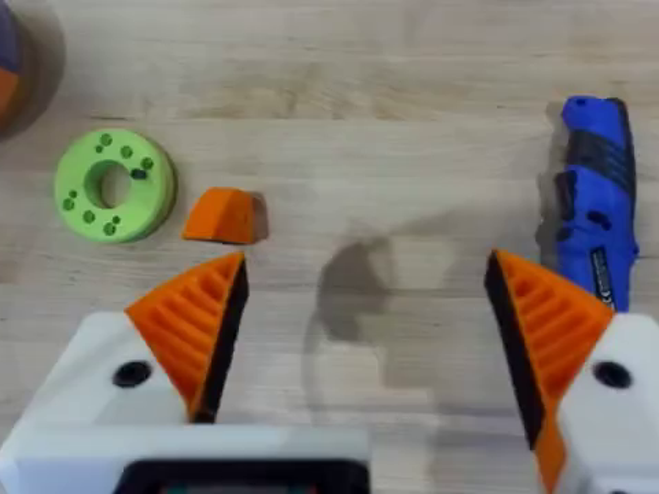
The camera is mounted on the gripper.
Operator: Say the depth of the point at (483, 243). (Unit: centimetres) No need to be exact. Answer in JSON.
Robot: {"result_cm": 38}
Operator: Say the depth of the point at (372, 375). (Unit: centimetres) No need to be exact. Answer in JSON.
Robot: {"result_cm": 39}
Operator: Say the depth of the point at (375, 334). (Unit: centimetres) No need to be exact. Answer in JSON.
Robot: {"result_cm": 39}
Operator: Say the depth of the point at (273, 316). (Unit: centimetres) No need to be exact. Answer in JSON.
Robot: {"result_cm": 40}
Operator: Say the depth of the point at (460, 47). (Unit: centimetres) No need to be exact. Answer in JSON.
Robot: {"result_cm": 39}
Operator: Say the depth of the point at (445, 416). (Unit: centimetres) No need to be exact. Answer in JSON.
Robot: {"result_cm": 38}
